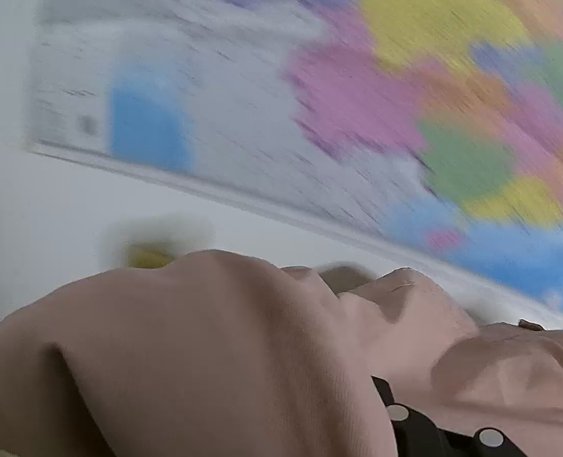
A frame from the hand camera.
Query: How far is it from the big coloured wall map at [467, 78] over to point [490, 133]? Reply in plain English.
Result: ~51 mm
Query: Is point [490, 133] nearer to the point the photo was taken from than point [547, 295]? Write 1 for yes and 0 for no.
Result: 1
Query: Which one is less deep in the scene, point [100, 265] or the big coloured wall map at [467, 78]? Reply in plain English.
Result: Should be the big coloured wall map at [467, 78].
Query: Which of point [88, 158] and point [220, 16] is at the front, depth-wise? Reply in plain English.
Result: Point [220, 16] is the nearer one.
